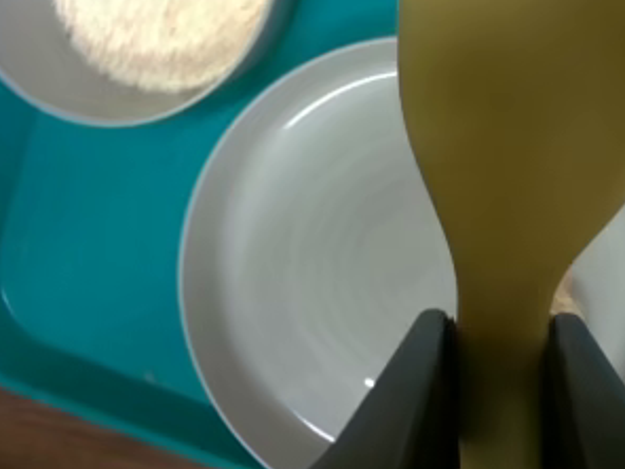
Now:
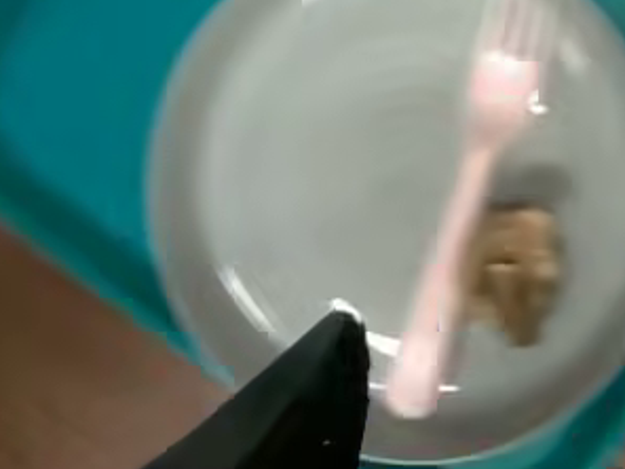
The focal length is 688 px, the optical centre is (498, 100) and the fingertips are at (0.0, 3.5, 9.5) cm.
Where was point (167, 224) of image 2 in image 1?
[210, 364]
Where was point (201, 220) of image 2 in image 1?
[242, 353]
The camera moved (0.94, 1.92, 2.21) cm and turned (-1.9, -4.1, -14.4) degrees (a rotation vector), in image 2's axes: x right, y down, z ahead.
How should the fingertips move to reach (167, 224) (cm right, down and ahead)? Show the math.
Match in image 1: (210, 364)
Lens distortion: small
Without the rotation = (210, 364) rotated by (1.9, 4.1, 14.4) degrees = (217, 261)
Shift in x = 217 - 167 = 50 px
Pixels from centre = 217 - 498 = -281 px
Depth = (focal length * move right - pixels from centre * move ahead) / shift = (688 * 0.94 - (-281) * 2.21) / 50 = (646.72 - (-621.01)) / 50 = 1267.73 / 50 = 25.4 cm
Right of the camera = (x - centre x) * depth / focal length = (167 - 498) * 25.4 / 688 = -12.2 cm
Down from the camera = (y - centre y) * depth / focal length = (224 - 100) * 25.4 / 688 = 4.6 cm
From the fingertips = (right, down, depth) - fingertips = (-12.2, 4.6, 25.4) - (0.0, 3.5, 9.5) = (-12.2, 1.1, 15.9) cm
Would the fingertips close on that exact spot? no
